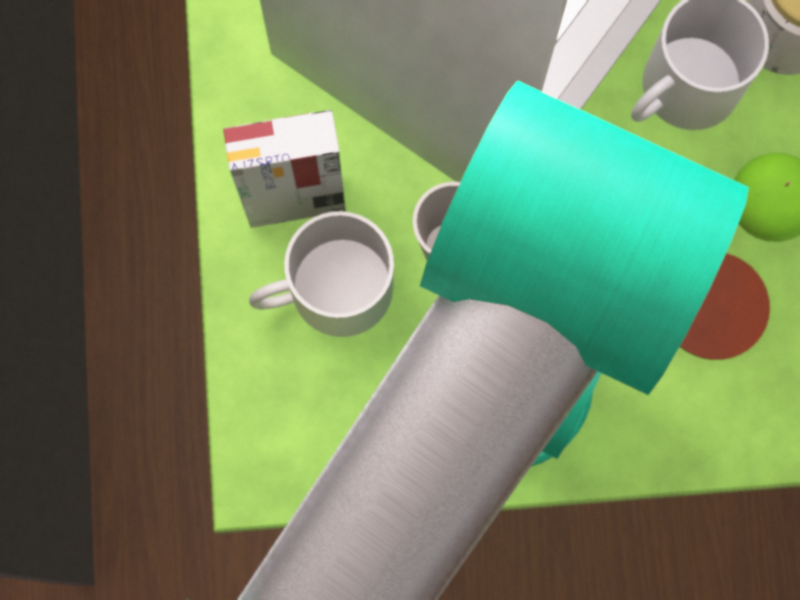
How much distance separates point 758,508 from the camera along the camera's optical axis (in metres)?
1.952

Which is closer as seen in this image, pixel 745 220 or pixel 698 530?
pixel 745 220

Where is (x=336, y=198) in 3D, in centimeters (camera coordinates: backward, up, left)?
(-128.8, 8.8, 5.5)

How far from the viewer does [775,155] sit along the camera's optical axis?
4.219 feet

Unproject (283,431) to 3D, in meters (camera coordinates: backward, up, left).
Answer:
(-1.292, -0.115, 0.102)

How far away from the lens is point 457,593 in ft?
6.320

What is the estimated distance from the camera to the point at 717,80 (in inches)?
53.50

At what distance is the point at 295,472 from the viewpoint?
1284 millimetres

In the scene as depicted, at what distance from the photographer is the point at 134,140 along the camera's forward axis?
6.746 ft

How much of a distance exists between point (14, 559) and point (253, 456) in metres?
0.381

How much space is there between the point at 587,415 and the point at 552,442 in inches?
5.14

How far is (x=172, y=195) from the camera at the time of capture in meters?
2.039

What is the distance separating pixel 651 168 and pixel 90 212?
1473 mm

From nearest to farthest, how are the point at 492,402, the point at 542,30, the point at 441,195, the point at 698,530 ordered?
the point at 492,402
the point at 542,30
the point at 441,195
the point at 698,530

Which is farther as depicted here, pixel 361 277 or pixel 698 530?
pixel 698 530

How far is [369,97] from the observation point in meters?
1.287

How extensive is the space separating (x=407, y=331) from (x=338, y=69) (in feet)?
0.779
